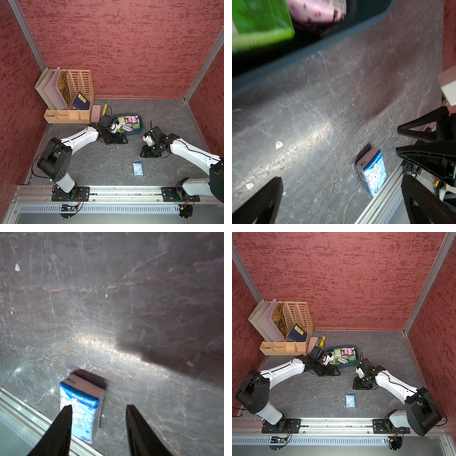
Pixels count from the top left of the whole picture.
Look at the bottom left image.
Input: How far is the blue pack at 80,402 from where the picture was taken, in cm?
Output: About 14.3 centimetres.
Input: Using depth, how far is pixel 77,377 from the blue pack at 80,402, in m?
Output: About 0.031 metres.
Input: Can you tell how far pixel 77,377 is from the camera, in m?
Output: About 0.162 metres.
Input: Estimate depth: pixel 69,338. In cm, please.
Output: About 15.4 centimetres.
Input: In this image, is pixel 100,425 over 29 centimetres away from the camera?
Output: No.
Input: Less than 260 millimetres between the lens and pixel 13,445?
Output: No.
